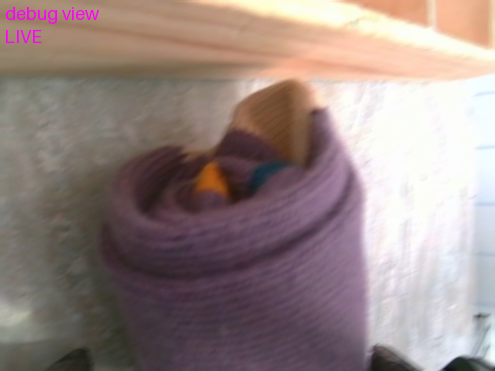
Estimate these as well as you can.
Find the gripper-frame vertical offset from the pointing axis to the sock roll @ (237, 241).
It's 3.9 centimetres up.
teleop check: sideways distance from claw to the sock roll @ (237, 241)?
My estimate is 0.1 centimetres right.
